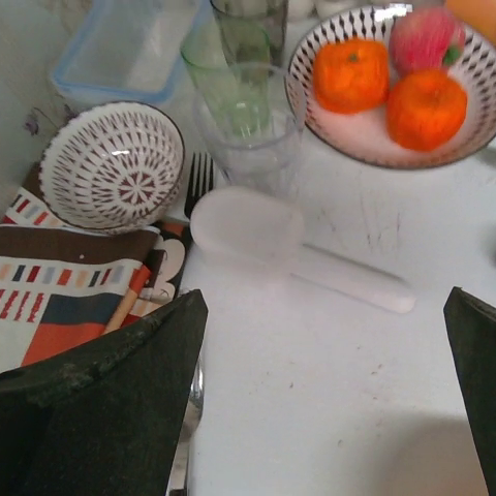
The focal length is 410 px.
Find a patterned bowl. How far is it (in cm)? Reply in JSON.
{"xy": [111, 169], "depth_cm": 35.0}
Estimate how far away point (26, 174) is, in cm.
37.9
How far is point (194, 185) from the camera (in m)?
0.359
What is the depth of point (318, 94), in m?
0.370
